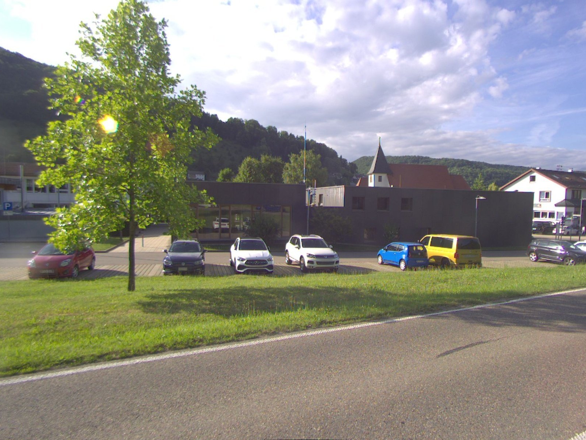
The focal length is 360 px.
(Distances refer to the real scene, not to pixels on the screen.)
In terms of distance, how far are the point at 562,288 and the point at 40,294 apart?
13.1 meters

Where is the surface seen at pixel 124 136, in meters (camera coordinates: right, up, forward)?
(-3.95, 1.88, 8.70)

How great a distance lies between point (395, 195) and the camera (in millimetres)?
33765

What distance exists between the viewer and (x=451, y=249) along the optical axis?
19.5m

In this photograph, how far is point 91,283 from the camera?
485 inches

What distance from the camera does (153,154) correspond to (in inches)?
433

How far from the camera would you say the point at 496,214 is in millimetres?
36872

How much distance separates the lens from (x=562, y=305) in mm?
6368

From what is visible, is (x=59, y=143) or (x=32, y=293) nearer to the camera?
(x=59, y=143)

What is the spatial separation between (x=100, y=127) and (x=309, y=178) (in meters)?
62.7

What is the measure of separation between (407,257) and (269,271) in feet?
25.7

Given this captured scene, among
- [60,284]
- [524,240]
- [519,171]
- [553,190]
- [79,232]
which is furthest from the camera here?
[519,171]

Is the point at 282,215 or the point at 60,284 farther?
the point at 282,215

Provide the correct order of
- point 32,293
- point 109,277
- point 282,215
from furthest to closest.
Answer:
point 282,215 > point 109,277 > point 32,293

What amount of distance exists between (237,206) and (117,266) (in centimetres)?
2161

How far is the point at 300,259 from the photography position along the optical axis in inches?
727

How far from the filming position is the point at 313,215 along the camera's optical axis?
29081mm

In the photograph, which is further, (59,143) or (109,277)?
(109,277)

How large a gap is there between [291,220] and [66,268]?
18.6m

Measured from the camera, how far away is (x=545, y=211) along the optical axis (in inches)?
2256

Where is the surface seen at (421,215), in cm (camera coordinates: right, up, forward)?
(1249, 46, 3458)

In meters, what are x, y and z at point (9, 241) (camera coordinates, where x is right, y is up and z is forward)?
(-20.74, -1.50, 27.45)

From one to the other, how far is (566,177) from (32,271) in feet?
235
